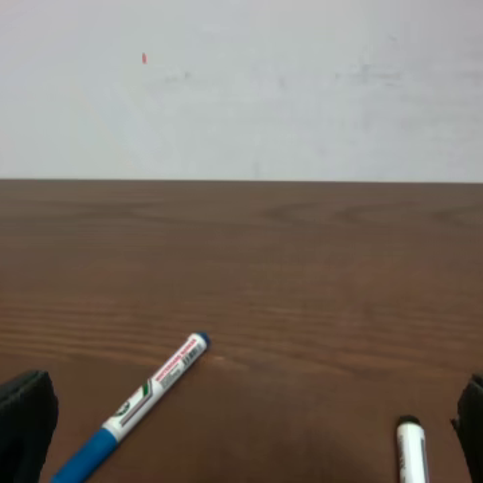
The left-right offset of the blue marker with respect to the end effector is 3.7 in left.
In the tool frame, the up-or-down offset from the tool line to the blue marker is 6.0 in down.
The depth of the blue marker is 10.1 in.
